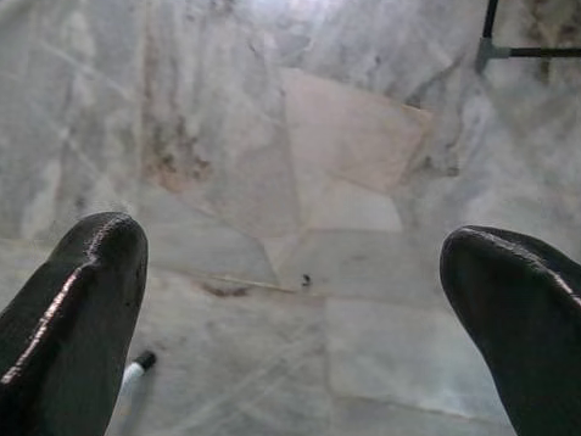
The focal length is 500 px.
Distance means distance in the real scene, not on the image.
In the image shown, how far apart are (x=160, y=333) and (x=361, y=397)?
33.2 cm

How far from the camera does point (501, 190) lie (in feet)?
2.784

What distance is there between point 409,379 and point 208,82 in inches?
27.68

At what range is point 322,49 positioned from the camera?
3.436 ft

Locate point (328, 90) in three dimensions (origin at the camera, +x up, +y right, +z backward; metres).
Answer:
(0.254, 0.075, -0.990)

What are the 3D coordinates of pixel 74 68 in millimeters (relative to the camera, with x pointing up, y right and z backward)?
(344, -497, -1116)

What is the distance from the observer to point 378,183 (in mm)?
878

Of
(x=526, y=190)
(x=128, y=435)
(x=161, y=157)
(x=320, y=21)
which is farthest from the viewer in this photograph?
(x=320, y=21)

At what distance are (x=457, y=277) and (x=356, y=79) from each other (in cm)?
94.4

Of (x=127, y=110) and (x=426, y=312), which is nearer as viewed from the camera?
(x=426, y=312)

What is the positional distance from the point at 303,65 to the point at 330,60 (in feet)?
0.185

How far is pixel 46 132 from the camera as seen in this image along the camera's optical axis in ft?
3.380

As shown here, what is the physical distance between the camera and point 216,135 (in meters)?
0.968

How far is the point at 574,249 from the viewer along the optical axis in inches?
31.10

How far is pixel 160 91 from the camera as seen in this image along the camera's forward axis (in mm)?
1045

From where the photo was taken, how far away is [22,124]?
104.9 cm

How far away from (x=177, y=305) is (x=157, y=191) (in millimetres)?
231

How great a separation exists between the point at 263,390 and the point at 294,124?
1.625 feet

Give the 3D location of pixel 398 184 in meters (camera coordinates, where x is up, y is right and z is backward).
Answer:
(0.058, 0.190, -0.873)

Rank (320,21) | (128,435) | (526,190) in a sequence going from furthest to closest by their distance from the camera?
(320,21)
(526,190)
(128,435)

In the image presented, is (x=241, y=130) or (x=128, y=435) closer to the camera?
(x=128, y=435)

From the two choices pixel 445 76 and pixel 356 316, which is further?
pixel 445 76

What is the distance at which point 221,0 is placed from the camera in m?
1.165
